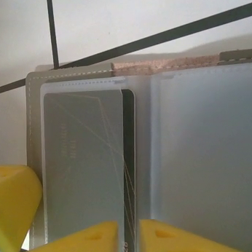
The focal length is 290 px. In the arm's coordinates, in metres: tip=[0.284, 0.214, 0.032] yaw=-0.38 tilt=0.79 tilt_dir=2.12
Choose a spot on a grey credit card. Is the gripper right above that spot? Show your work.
Grey credit card: at (83, 155)
Spot straight below the gripper: (163, 217)
Gap right in the image ≈ -0.029 m
Gap up in the image ≈ 0.023 m
Image right, in the arm's axes = (cos(yaw), sin(yaw)) = (cos(-0.38), sin(-0.38)) = (0.929, -0.371)
Image up, in the arm's axes = (-sin(yaw), cos(yaw)) = (0.371, 0.929)
Move = gap right × image right + gap up × image up = -0.029 × (0.929, -0.371) + 0.023 × (0.371, 0.929) = (-0.018, 0.032) m
Goal = tip + move = (0.284, 0.214) + (-0.018, 0.032) = (0.266, 0.246) m
Distance to move = √((-0.018)² + 0.032²) = 0.037 m
Lined up (within 0.02 m)? 0.037 ≥ 0.02, so no
